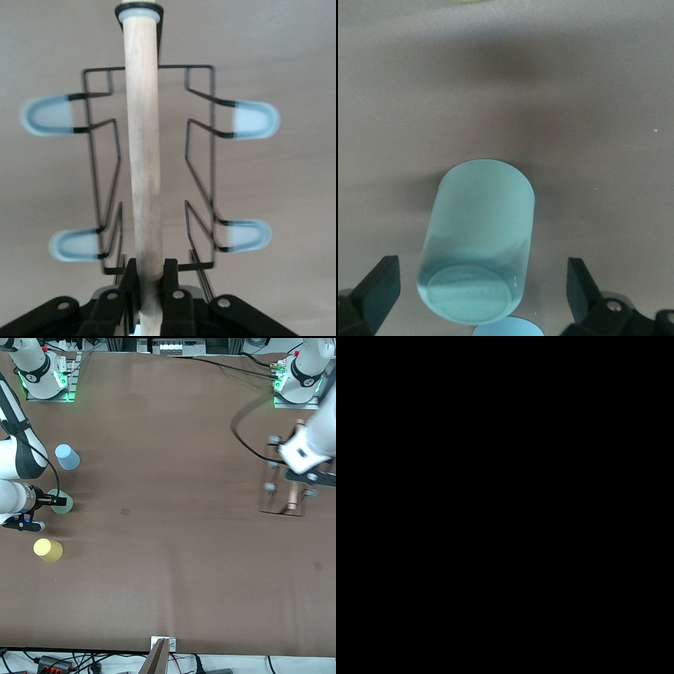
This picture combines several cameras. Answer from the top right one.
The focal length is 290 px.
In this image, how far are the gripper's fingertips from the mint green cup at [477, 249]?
0.031 meters

